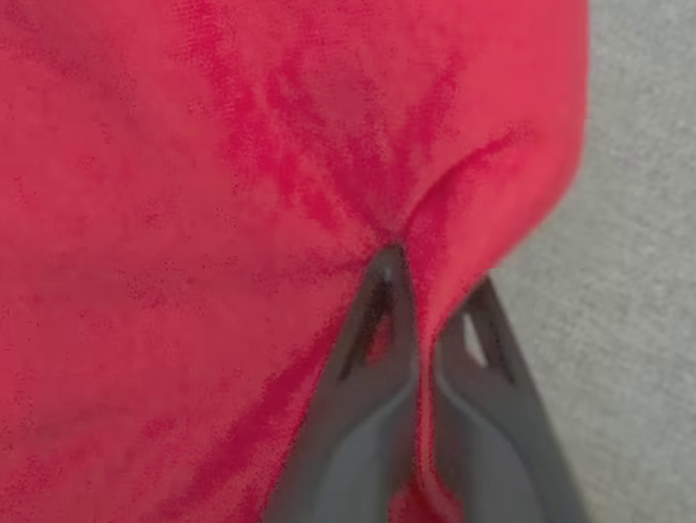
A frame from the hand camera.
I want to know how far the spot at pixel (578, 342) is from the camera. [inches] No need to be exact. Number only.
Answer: 6
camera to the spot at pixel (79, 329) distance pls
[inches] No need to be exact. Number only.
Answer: 5
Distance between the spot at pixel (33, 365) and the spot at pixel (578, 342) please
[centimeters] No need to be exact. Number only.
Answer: 10
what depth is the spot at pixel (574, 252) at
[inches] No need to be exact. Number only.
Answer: 6
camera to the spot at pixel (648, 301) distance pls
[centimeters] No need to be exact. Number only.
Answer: 15
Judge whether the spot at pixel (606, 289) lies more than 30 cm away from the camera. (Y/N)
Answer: N
